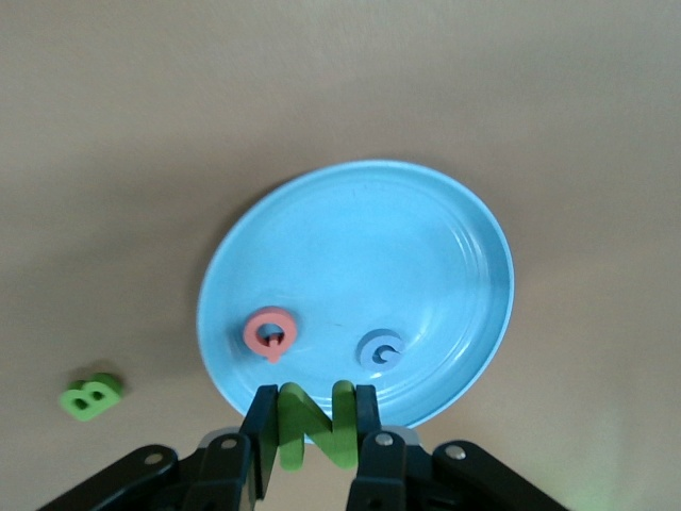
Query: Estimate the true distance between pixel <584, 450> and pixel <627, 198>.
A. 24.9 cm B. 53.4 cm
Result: A
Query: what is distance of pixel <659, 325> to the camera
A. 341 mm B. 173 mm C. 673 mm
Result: A
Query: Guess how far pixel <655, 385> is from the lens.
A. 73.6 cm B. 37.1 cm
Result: B
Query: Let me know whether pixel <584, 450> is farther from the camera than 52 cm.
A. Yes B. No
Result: B
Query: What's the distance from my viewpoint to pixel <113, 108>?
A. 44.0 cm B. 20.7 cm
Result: B
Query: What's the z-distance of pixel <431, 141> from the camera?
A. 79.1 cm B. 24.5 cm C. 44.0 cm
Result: B
